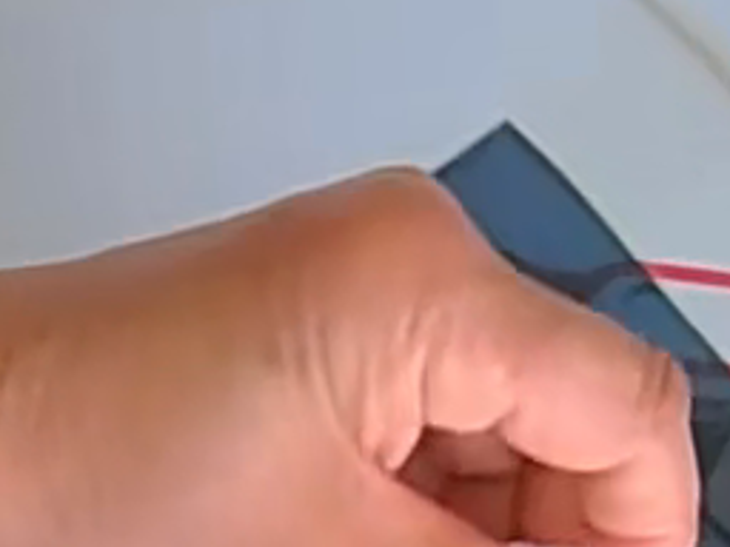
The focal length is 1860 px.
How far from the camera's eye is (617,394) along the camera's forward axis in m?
0.261

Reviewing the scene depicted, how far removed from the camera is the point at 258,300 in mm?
251

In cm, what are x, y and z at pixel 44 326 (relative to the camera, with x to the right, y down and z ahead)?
(-4.4, 0.7, 25.9)

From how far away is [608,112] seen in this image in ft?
1.512

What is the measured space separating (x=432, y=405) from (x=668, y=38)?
9.19 inches

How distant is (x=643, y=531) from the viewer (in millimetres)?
273

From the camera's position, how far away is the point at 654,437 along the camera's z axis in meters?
0.264

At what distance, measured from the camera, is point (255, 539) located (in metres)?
0.255

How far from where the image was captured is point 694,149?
0.456 meters

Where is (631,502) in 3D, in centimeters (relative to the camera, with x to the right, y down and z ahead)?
(3.9, 3.3, 27.0)

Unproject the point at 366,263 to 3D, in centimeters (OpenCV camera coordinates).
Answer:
(0.0, -0.1, 25.0)

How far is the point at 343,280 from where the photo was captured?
250 mm

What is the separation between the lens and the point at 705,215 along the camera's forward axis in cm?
44.9

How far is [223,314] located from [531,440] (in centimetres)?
4.7
